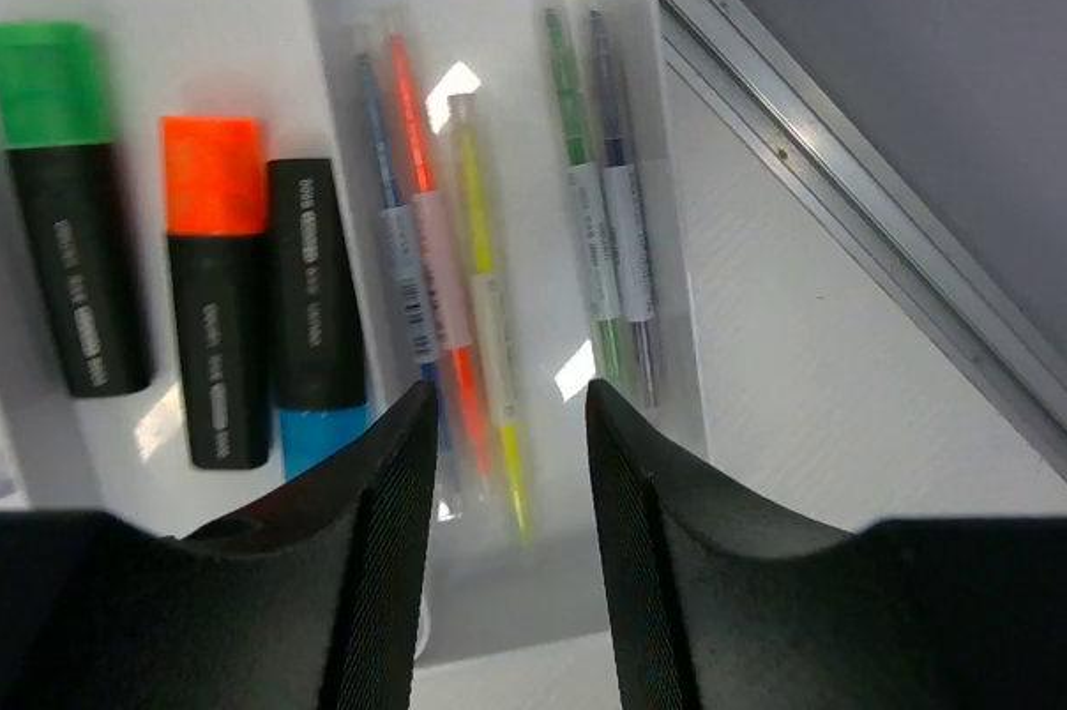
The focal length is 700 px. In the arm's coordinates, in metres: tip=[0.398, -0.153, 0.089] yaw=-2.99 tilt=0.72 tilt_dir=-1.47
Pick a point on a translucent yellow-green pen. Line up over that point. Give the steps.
Translucent yellow-green pen: pixel (491, 320)
Going straight down, the gripper lands at: (505, 317)
Error right in the image ≈ -0.004 m
Error up in the image ≈ -0.001 m
Image right, in the arm's axes = (cos(yaw), sin(yaw)) = (cos(-2.99), sin(-2.99)) = (-0.989, -0.151)
Image up, in the arm's axes = (-sin(yaw), cos(yaw)) = (0.151, -0.989)
Move = error right * image right + error up * image up = -0.004 * (-0.989, -0.151) + (-0.001) * (0.151, -0.989) = (0.004, 0.002) m
Goal = tip + move = (0.398, -0.153) + (0.004, 0.002) = (0.402, -0.151) m
Distance to move = sqrt(0.004^2 + 0.002^2) = 0.004 m
Already lined up (within 0.02 m)? 0.004 < 0.02, so yes
